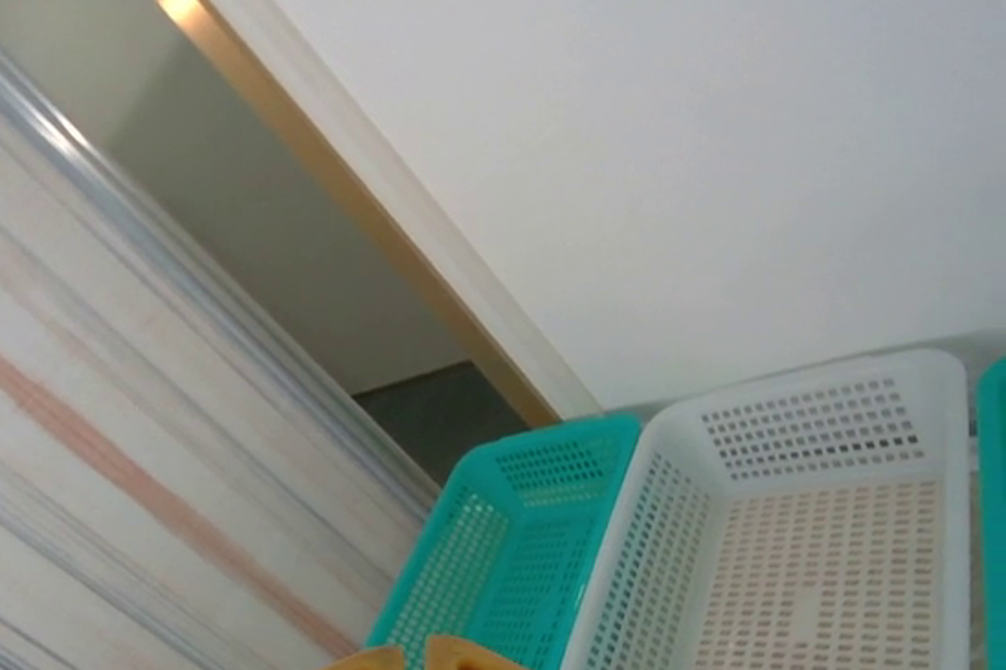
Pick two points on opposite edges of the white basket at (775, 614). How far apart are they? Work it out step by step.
Actual span ≈ 26.4 cm
Edge pixels: (594, 571), (969, 581)
Apparent span = √((969 - 594)² + (581 - 571)²) = 375 px
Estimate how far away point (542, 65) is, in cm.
59.0
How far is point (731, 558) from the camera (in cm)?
65.9
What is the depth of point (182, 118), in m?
2.87
